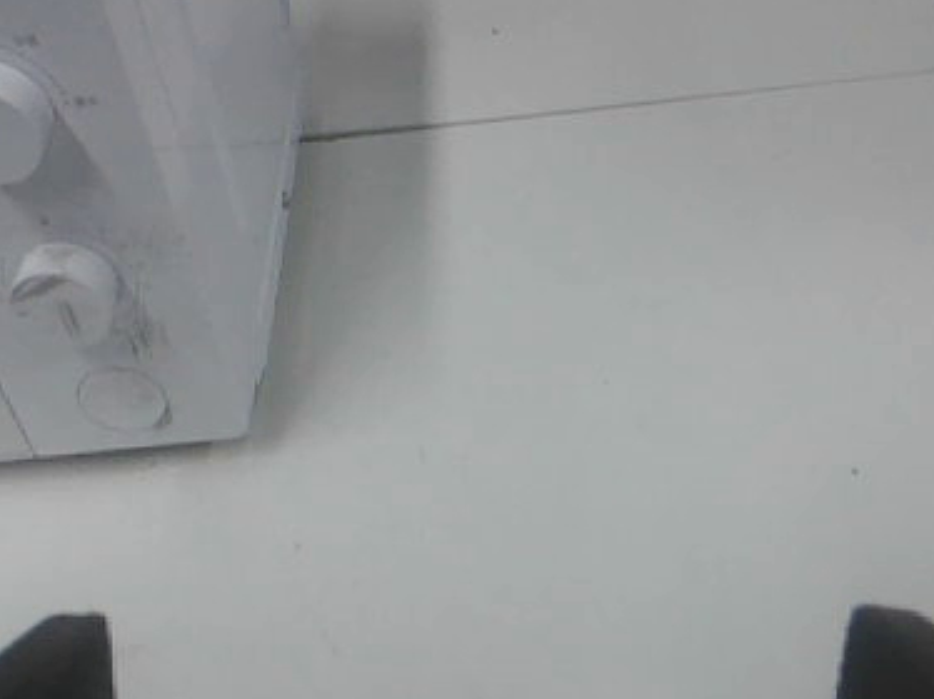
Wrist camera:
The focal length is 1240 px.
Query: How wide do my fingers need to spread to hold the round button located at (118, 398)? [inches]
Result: 1.4 in
